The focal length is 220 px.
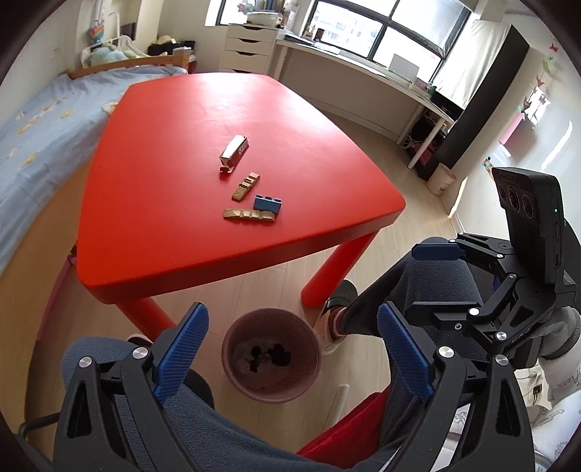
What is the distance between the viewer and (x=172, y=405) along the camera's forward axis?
0.12 metres

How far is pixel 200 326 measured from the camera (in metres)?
0.10

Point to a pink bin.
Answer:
[271, 355]

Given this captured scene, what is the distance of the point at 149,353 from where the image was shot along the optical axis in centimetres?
6.5

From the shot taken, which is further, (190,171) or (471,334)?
(190,171)

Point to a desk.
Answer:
(354, 61)

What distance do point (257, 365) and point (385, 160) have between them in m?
1.66

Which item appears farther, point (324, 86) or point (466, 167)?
point (324, 86)

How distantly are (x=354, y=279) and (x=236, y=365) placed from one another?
1.790 ft

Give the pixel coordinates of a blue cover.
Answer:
(40, 134)

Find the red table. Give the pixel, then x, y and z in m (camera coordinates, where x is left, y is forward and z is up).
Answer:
(174,153), at (0.181, 0.287, 0.142)

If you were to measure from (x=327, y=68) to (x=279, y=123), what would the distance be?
5.637 ft

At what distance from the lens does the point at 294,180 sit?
31.5 centimetres

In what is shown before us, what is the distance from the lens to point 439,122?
1.24 metres

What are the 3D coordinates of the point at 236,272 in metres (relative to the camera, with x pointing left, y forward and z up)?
(0.063, 0.244, -0.030)

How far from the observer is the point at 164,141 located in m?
0.30

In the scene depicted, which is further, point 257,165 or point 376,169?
point 376,169

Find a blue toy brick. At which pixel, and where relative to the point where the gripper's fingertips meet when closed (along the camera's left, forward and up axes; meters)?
(268, 203), offset (0.029, 0.129, 0.084)

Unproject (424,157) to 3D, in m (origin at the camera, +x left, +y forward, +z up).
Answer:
(-1.109, 1.540, 0.745)

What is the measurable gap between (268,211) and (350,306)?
1.077 ft

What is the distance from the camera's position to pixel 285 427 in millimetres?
480

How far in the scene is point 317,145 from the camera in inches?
15.71

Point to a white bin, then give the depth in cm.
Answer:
(440, 179), 143.5 cm
